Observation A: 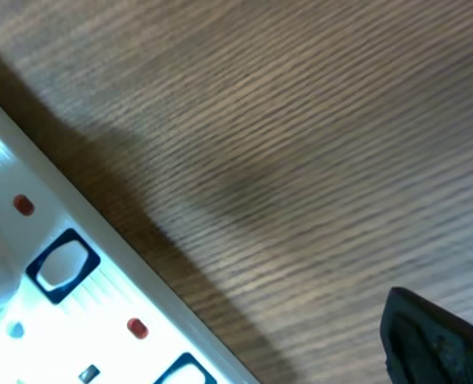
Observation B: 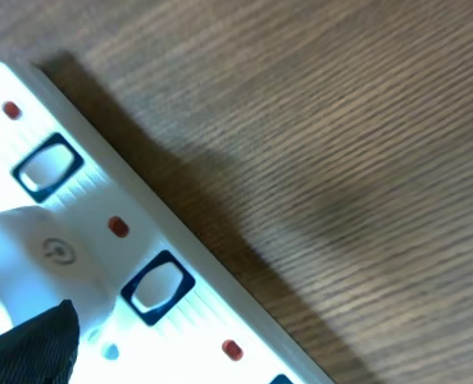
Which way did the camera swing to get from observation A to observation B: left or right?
Left.
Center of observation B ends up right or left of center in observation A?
Left.
